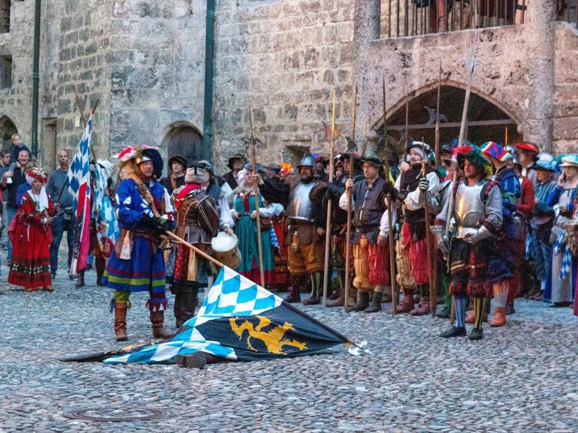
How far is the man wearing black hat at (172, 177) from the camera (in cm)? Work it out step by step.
Opposite edges: (184, 157), (170, 194)
Real size ≈ 38.4 cm
Size in the image = √((184 - 170)² + (194 - 157)²) = 40 px
Focal length ≈ 1100 px
Distance from the camera = focal length · real size / size in the image = 1100 · 38.4 / 40 = 1056.0 cm
